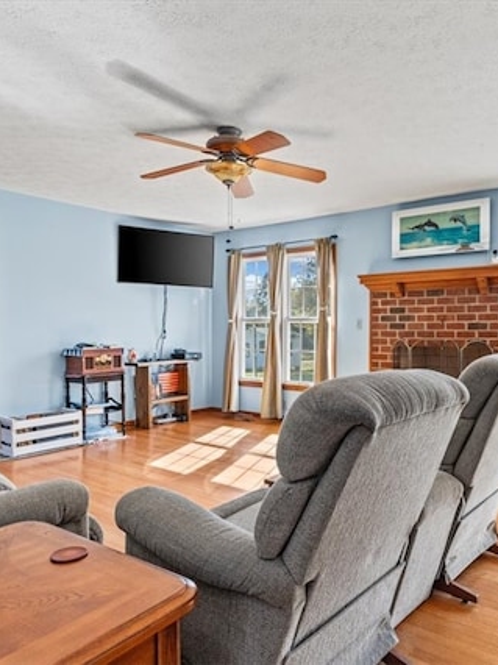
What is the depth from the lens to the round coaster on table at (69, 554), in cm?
106.9
